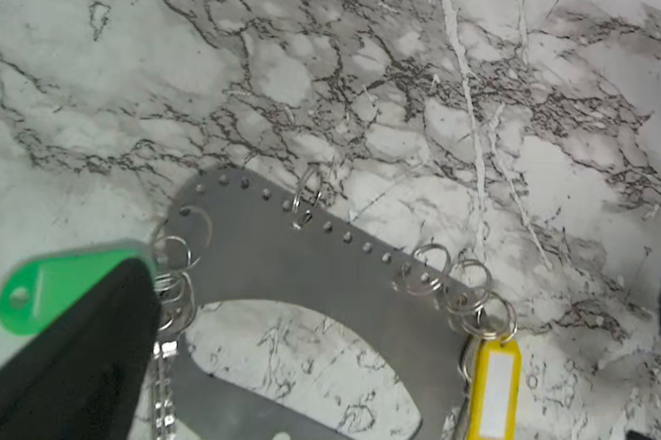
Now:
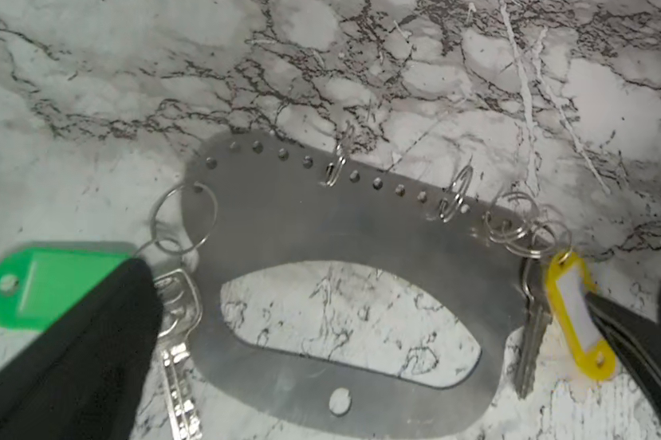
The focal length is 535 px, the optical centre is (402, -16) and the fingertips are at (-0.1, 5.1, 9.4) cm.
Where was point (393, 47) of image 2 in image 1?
[360, 109]
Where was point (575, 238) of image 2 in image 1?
[516, 309]
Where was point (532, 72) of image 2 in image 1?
[487, 145]
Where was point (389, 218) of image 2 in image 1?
[350, 270]
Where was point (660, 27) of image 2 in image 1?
[609, 113]
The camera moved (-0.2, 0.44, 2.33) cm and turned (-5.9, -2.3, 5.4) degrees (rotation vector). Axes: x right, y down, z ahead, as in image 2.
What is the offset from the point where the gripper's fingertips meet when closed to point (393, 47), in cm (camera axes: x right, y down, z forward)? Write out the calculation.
Same point in image 1: (360, 109)
Lens distortion: small
With the camera's turn undone = (360, 109) rotated by (5.9, 2.3, -5.4) degrees = (391, 54)
Parallax in y = 54 − 47 = 7 px, too small to triangulate
Depth by eye ≈ 24.4 cm
Right of the camera ≈ -0.4 cm
Down from the camera ≈ 2.7 cm
Offset = (right, down, depth) − fingertips = (-0.4, 2.7, 24.4) − (-0.1, 5.1, 9.4) = (-0.3, -2.4, 15.0) cm
Between the fingers? no
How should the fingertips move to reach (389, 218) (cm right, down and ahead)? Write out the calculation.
Same point in image 1: (350, 270)
Lens distortion: small
With the camera's turn undone = (350, 270) rotated by (5.9, 2.3, -5.4) degrees = (397, 205)
Parallax in y = 205 − 218 = -13 px
Pixels from centre = 205 − (-16) = 221 px
Depth = (focal length × move down − pixels from centre × move ahead) ÷ parallax = (535 × 0.44 − 221 × 2.33) ÷ (-13) = (235.4 − 514.93) ÷ (-13) = -279.53 ÷ (-13) = 21.5 cm
Right of the camera ≈ -0.6 cm
Down from the camera ≈ 8.8 cm
Offset = (right, down, depth) − fingertips = (-0.6, 8.8, 21.5) − (-0.1, 5.1, 9.4) = (-0.5, 3.7, 12.1) cm
Between the fingers? no
